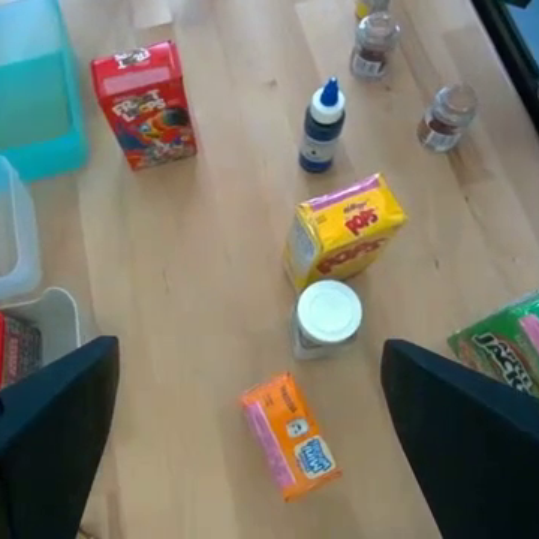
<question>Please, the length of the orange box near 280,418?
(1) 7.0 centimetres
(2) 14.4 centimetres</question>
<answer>1</answer>
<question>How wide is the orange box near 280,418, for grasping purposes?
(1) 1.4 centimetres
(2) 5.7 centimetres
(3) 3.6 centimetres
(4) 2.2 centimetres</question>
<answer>3</answer>
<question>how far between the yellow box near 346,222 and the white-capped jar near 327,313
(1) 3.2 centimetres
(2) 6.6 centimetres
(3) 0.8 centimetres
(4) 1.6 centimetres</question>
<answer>2</answer>
